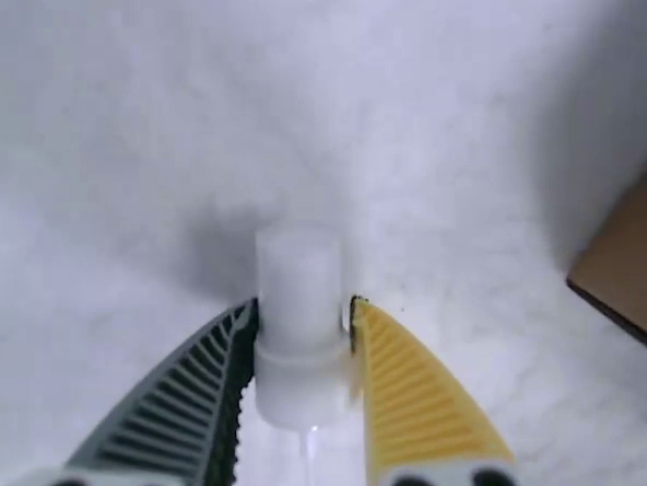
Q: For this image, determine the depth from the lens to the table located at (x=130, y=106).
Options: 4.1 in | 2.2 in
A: 4.1 in
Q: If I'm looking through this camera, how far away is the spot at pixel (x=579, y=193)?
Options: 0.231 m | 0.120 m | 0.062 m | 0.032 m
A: 0.120 m
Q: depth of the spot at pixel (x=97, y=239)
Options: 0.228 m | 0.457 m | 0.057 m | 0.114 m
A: 0.114 m
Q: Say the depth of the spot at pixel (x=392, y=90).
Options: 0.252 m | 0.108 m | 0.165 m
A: 0.108 m
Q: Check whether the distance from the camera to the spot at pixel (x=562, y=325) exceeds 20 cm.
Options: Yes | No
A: No
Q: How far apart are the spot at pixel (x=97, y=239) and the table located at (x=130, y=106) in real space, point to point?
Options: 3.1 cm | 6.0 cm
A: 3.1 cm
